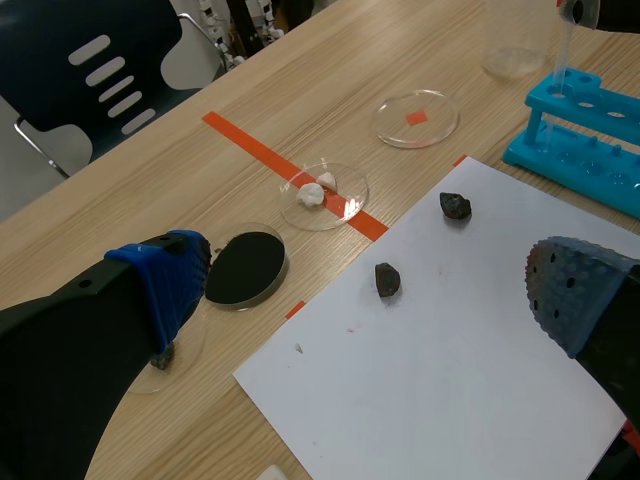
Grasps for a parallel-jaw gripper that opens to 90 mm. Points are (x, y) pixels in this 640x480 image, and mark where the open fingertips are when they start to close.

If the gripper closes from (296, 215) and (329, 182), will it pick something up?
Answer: No

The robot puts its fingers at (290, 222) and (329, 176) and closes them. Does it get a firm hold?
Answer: No

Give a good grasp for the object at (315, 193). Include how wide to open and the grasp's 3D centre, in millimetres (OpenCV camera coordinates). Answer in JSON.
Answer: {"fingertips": [[298, 185], [328, 214]], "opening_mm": 54, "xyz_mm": [-11, -48, 392]}

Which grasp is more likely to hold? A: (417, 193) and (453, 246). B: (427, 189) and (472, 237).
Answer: B

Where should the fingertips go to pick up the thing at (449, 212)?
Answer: [[440, 230], [464, 193]]

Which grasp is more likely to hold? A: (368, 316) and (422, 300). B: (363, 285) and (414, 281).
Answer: B

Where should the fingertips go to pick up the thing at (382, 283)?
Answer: [[364, 286], [414, 280]]

